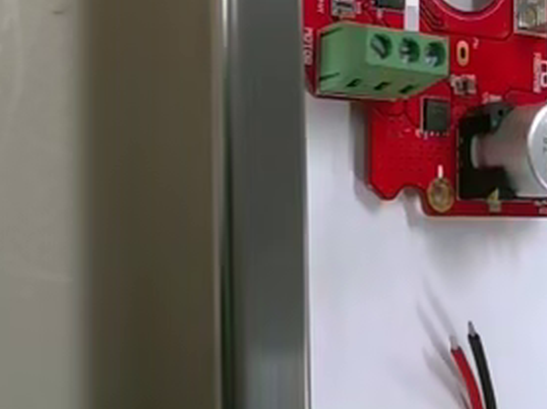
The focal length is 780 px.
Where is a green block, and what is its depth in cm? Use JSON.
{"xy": [351, 61], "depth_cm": 12.0}
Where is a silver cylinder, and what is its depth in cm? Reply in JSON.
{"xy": [540, 148], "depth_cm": 13.1}
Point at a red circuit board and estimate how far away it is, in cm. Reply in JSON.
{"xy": [485, 56], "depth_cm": 14.5}
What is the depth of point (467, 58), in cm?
14.2
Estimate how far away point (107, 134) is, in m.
0.11
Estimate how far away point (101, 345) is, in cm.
10.3
